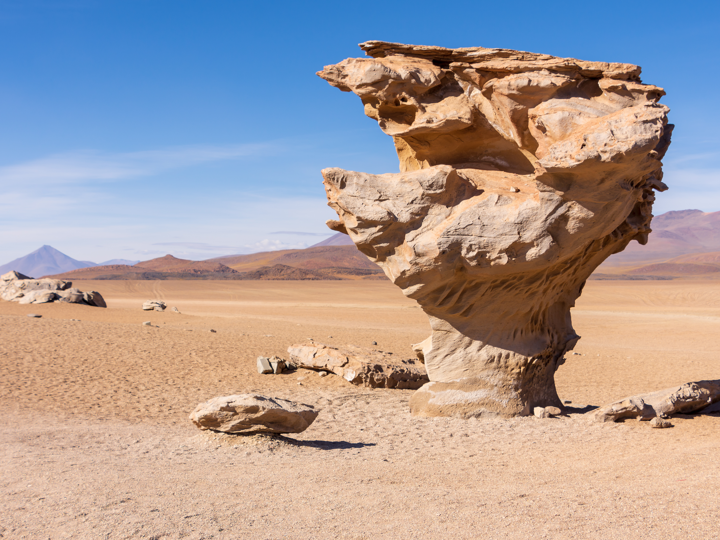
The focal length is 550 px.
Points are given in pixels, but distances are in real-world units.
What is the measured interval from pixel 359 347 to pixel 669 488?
29.1 feet

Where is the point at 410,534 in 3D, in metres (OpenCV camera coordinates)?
(0.37, 1.97, 4.12)

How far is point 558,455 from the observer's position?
21.3 feet

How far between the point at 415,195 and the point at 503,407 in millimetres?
3575

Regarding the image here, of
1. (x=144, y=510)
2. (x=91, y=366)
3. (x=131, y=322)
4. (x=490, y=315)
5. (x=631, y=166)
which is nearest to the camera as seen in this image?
(x=144, y=510)

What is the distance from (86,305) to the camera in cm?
2221

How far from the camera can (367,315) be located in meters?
29.6

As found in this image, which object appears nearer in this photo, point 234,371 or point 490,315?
point 490,315

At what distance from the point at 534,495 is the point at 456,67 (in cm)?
600

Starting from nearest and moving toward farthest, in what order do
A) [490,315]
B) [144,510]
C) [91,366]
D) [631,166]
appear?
[144,510] → [631,166] → [490,315] → [91,366]

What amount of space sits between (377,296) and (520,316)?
4042cm

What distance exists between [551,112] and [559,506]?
191 inches

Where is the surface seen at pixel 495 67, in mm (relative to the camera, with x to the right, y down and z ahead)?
(1874, -2817, 7755)

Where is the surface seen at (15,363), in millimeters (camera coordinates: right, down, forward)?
(-7426, 2018, 11748)

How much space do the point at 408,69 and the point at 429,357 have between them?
446 centimetres

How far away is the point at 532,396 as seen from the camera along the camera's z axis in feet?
29.1

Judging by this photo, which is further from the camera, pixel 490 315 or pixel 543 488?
pixel 490 315

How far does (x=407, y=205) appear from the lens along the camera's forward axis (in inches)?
297

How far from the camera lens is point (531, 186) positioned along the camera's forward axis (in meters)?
7.93

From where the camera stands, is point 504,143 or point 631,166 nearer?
point 631,166

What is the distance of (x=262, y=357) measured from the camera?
42.6 ft

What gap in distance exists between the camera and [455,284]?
8.07m

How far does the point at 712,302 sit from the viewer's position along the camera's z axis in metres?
40.4
